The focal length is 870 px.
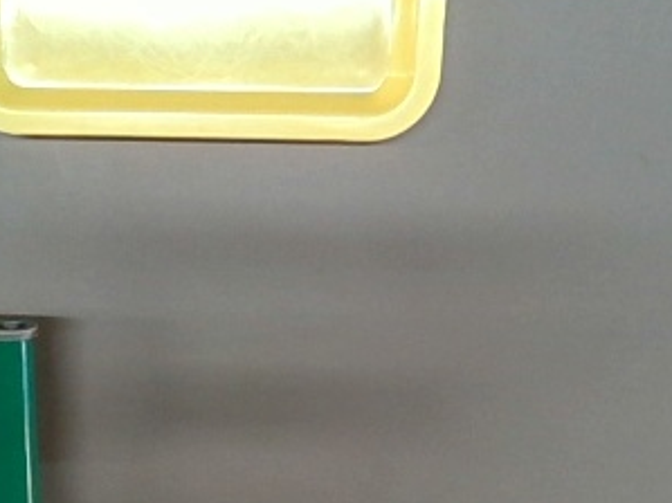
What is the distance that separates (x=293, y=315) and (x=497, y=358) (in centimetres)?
12.8

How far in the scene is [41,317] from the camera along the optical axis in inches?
20.05

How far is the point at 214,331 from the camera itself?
1.706 ft

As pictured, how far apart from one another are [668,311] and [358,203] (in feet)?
0.654

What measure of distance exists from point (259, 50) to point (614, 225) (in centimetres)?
23.0

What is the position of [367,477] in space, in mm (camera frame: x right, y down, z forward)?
(20, 143, 543)

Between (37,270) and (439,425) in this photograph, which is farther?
(439,425)

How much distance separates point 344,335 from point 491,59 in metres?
0.178

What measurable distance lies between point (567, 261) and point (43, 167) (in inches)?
12.28

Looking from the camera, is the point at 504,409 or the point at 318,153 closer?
the point at 318,153

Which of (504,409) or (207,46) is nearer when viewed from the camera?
(207,46)

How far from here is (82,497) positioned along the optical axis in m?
0.530

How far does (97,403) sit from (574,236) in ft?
0.994

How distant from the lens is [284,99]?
0.494 meters

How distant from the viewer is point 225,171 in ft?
1.656

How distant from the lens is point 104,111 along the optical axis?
0.474 meters

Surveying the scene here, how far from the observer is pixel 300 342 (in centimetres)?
52.5

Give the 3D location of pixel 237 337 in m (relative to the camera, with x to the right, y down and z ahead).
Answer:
(-0.060, 0.053, 0.521)

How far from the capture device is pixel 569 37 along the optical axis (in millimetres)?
510

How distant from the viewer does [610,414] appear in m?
0.550

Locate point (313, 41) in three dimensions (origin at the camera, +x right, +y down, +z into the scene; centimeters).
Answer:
(-1.4, -11.6, 49.7)
